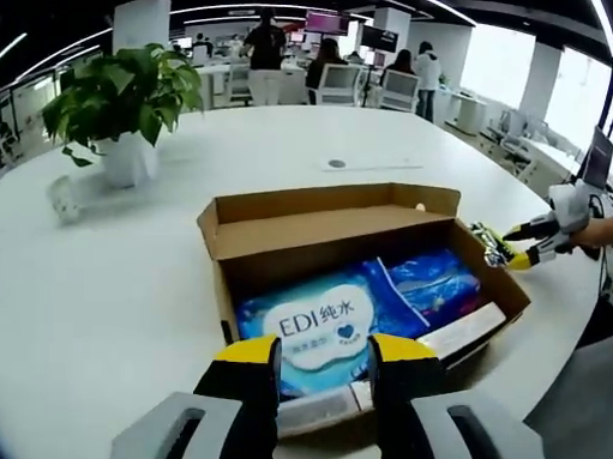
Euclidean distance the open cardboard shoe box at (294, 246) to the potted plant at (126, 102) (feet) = 1.3
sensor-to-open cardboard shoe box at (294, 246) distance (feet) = 0.8
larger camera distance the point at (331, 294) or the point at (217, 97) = point at (217, 97)
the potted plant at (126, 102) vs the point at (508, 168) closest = potted plant at (126, 102)
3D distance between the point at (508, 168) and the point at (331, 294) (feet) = 13.0
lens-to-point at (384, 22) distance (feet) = 14.6
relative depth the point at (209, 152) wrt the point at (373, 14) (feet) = -13.9
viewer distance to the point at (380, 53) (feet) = 10.4
